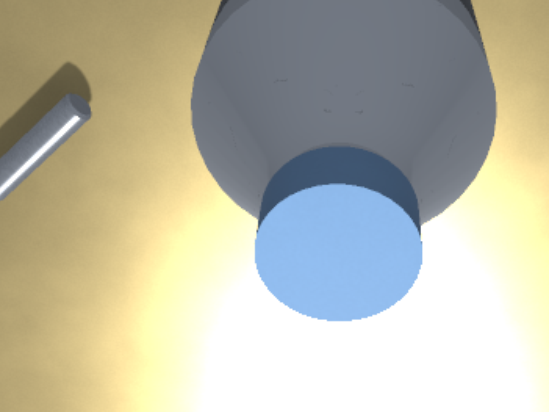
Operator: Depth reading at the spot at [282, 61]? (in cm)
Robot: 18.5
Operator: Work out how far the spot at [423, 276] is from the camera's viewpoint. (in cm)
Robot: 37.9
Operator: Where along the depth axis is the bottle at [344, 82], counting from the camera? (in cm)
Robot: 17.9
